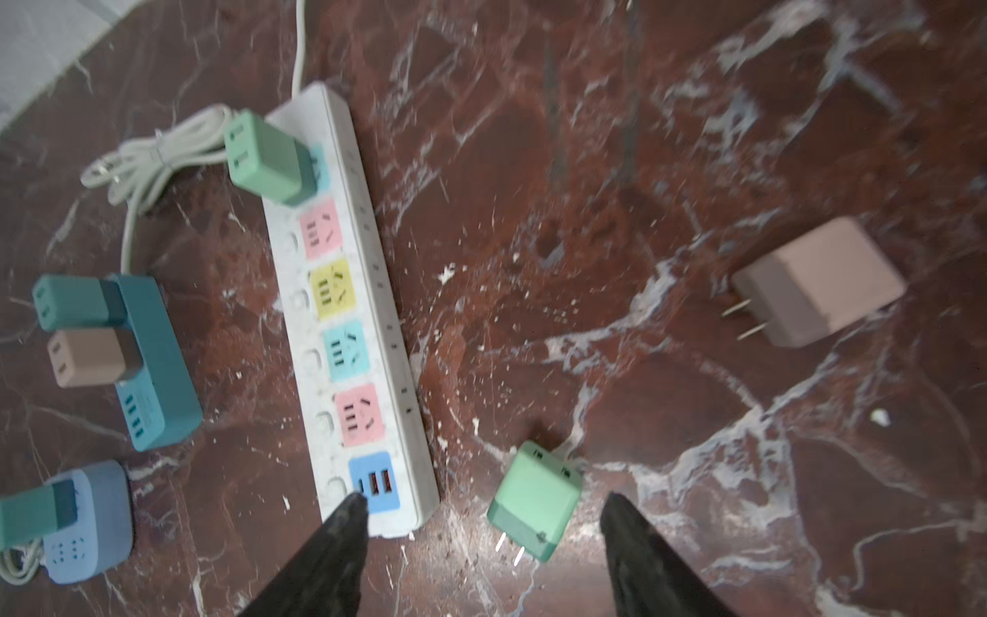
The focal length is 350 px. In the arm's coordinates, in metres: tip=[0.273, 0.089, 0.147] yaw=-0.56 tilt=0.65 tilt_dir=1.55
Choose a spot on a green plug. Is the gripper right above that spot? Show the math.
Green plug: pixel (540, 491)
Spot straight below the gripper: (554, 412)
Offset right in the picture ~ -0.004 m
Offset up in the picture ~ -0.037 m
Picture right, in the arm's axes = (cos(yaw), sin(yaw)) = (cos(-0.56), sin(-0.56)) = (0.847, -0.531)
Picture up, in the arm's axes = (-sin(yaw), cos(yaw)) = (0.531, 0.847)
Move = offset right * picture right + offset up * picture up = -0.004 * (0.847, -0.531) + (-0.037) * (0.531, 0.847) = (-0.023, -0.029) m
Target = tip + move = (0.273, 0.089) + (-0.023, -0.029) = (0.250, 0.060) m
Distance to move = sqrt((-0.023)**2 + (-0.029)**2) = 0.037 m
Lined up (within 0.02 m)? 0.037 >= 0.02, so no
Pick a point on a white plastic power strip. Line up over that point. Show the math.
White plastic power strip: pixel (327, 249)
Spot straight below the gripper: (554, 412)
Offset right in the picture ~ -0.152 m
Offset up in the picture ~ 0.103 m
Picture right, in the arm's axes = (cos(yaw), sin(yaw)) = (cos(-0.56), sin(-0.56)) = (0.847, -0.531)
Picture up, in the arm's axes = (-sin(yaw), cos(yaw)) = (0.531, 0.847)
Move = offset right * picture right + offset up * picture up = -0.152 * (0.847, -0.531) + 0.103 * (0.531, 0.847) = (-0.074, 0.168) m
Target = tip + move = (0.273, 0.089) + (-0.074, 0.168) = (0.199, 0.257) m
Distance to move = sqrt((-0.074)**2 + 0.168**2) = 0.184 m
Lined up before moving (within 0.02 m)? 0.184 >= 0.02, so no
